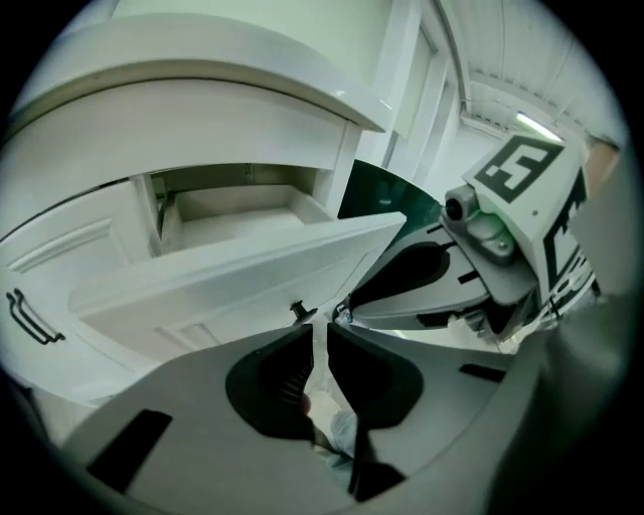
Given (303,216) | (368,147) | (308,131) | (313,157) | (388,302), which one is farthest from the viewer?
(368,147)

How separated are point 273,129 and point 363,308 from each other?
21.9cm

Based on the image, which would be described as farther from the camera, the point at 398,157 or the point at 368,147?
the point at 398,157

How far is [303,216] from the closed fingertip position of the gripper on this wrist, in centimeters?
24.7

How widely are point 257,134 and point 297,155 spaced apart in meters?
0.064

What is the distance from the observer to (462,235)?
3.46 inches

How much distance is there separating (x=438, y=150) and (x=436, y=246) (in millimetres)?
2878

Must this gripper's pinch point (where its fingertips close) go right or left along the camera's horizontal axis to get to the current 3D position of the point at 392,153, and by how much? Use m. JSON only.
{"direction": "right", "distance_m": 0.918}

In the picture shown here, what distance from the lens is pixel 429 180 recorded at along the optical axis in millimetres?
2133

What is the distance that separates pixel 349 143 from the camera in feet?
0.753

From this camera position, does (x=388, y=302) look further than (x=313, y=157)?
No

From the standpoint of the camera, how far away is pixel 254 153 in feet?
0.513

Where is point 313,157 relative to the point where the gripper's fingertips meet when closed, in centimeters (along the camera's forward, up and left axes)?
(9.8, 20.1, 2.0)

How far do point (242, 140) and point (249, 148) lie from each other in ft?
0.042

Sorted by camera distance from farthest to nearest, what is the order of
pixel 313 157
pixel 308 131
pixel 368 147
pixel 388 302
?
pixel 368 147, pixel 313 157, pixel 308 131, pixel 388 302

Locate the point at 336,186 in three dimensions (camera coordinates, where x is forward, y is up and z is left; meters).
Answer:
(0.274, 0.129, -0.030)

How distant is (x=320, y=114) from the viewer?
0.548 feet

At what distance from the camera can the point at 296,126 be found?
0.163m

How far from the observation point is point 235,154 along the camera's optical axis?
14.4 centimetres

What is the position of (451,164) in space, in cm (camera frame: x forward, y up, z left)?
(183.4, 149.2, -216.5)

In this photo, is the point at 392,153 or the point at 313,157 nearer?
the point at 313,157

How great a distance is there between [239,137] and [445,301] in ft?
0.780

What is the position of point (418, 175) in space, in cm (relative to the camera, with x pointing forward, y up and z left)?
(207.4, 128.9, -159.0)

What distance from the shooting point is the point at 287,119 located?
15.0 cm

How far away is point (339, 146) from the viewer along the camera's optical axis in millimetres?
222

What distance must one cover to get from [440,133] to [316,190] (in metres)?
2.853
